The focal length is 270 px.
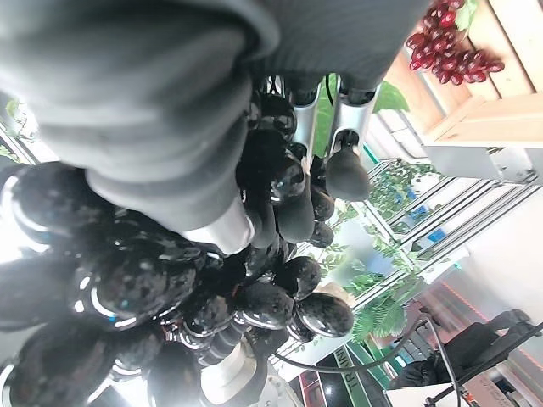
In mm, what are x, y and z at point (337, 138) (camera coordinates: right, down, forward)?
(39, -39, 132)

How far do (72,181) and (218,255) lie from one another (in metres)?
0.04

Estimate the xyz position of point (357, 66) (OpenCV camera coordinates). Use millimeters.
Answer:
(27, -41, 74)

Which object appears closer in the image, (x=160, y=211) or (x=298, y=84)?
(x=160, y=211)

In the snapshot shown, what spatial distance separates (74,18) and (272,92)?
0.09m

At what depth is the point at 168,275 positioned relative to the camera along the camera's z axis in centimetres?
7.3

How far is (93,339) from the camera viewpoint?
0.06 metres

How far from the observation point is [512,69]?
337 mm

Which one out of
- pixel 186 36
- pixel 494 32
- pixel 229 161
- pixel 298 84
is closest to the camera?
pixel 186 36

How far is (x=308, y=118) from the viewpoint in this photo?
12.8cm

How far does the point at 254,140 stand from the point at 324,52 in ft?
0.12

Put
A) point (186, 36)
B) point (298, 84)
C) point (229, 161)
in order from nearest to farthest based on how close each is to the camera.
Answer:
point (186, 36) → point (229, 161) → point (298, 84)

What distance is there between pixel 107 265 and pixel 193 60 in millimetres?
50

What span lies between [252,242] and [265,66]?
5.4 centimetres

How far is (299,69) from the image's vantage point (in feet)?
0.23

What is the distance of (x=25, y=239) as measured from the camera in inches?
2.38

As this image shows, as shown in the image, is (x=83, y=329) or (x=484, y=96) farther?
(x=484, y=96)

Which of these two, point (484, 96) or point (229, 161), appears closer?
point (229, 161)

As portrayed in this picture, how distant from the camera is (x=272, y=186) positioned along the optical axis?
0.292ft

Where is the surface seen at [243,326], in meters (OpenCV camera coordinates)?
(-0.007, 0.050, 0.123)

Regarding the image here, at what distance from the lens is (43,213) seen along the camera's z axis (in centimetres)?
5.8

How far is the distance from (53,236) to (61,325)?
20 millimetres

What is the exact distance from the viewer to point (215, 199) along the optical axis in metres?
0.06
